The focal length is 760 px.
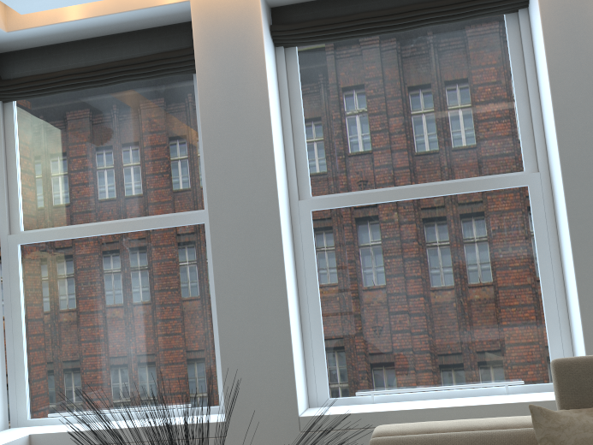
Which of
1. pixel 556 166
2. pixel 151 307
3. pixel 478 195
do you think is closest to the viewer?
pixel 556 166

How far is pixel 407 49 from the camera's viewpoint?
439 cm

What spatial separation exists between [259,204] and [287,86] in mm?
807

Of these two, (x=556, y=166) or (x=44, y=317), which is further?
(x=44, y=317)

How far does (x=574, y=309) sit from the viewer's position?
3880mm

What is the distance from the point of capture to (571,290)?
3.92 m

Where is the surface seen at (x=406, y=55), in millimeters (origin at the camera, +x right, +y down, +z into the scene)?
(636, -965, 4390)

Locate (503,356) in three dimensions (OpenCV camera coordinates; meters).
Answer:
(1.12, 0.72, 4.12)

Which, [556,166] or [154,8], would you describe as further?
[154,8]

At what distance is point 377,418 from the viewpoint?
153 inches

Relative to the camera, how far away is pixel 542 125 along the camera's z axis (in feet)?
13.7

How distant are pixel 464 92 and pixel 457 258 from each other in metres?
0.94

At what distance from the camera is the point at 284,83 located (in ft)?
14.6

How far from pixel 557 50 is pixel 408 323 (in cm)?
163

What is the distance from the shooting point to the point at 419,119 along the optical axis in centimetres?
434

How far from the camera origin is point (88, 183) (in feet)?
15.3

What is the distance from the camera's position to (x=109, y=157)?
183 inches

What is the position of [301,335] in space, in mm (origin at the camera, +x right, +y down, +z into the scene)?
(29, 637, 4297)

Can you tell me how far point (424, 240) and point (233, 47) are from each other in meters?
1.51

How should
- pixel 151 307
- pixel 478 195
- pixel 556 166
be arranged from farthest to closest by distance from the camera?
1. pixel 151 307
2. pixel 478 195
3. pixel 556 166

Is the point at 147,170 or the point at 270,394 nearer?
the point at 270,394

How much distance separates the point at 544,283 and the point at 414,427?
1.34 m

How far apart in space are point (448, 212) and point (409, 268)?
38cm
